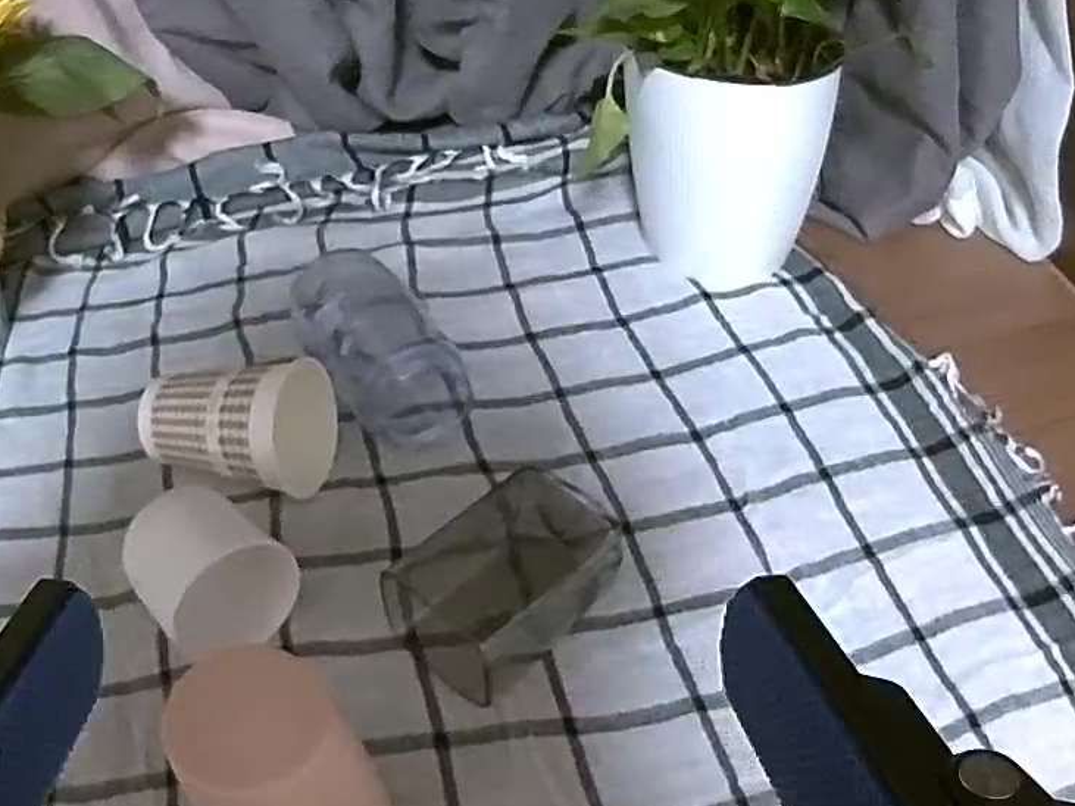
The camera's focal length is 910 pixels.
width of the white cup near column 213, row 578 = 86 mm
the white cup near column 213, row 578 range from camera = 379 mm
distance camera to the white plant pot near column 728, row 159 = 512 mm
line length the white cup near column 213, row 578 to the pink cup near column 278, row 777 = 133 mm
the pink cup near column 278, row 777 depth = 258 mm
